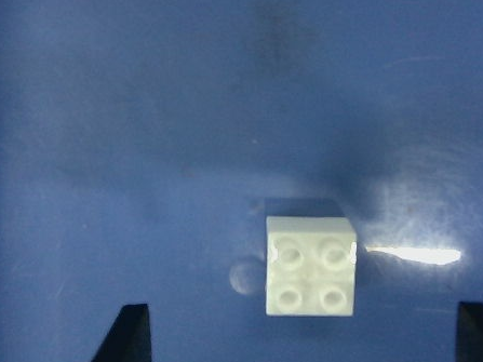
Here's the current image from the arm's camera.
The distance from the camera to the block at <312, 251> comes out to 7 in.
